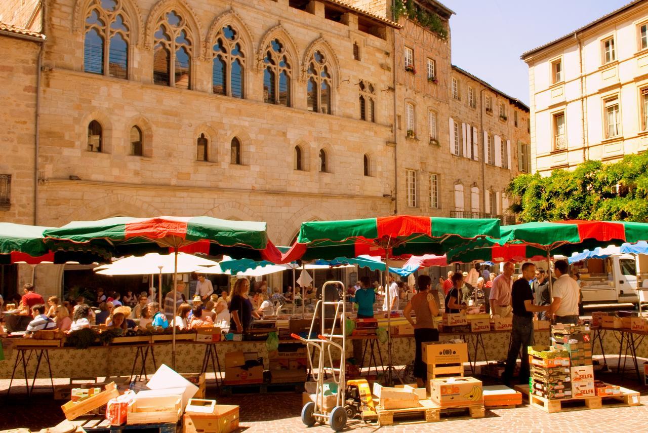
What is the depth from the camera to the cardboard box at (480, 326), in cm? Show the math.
Opposite edges: (470, 325), (490, 325)
True size across the line of sight ≈ 32.6 cm
Size in pixels = 490 − 470 = 20 px
Focal length ≈ 630 px
Distance = focal length × true size / size in pixels = 630 × 32.6 / 20 = 1026.9 cm
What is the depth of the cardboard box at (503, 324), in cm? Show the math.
Opposite edges: (491, 323), (512, 323)
True size across the line of sight ≈ 33.8 cm
Size in pixels = 512 − 491 = 21 px
Distance = focal length × true size / size in pixels = 630 × 33.8 / 21 = 1014.0 cm
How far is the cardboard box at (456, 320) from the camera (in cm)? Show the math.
Opposite edges: (442, 320), (466, 319)
True size across the line of sight ≈ 38.2 cm
Size in pixels = √((466 − 442)² + (320 − 319)²) = 24 px
Distance = focal length × true size / size in pixels = 630 × 38.2 / 24 = 1002.8 cm
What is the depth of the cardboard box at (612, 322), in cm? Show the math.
Opposite edges: (601, 323), (622, 323)
True size across the line of sight ≈ 32.4 cm
Size in pixels = 622 − 601 = 21 px
Distance = focal length × true size / size in pixels = 630 × 32.4 / 21 = 972.0 cm
